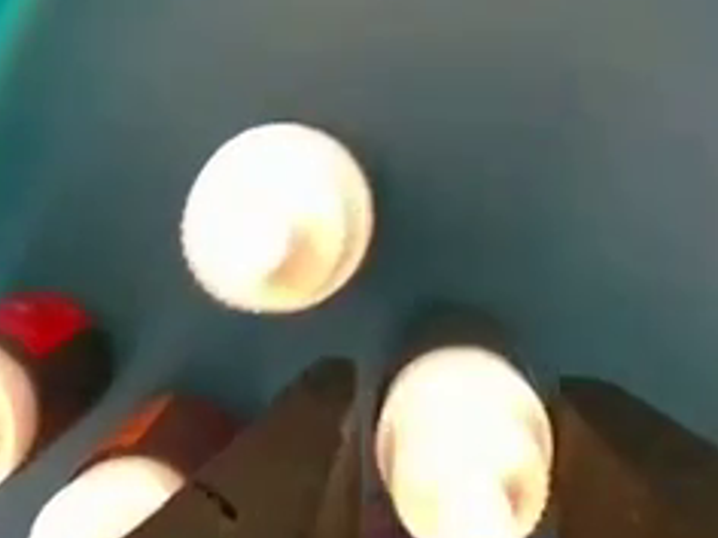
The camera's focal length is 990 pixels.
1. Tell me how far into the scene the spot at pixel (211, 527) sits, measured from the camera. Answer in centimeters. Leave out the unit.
7
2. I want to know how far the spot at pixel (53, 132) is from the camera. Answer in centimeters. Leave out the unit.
13
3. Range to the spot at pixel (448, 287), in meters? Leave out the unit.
0.13
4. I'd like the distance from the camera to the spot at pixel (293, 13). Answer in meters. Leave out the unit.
0.12
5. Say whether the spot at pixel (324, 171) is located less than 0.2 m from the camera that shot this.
Yes.
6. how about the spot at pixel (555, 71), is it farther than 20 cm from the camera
No.
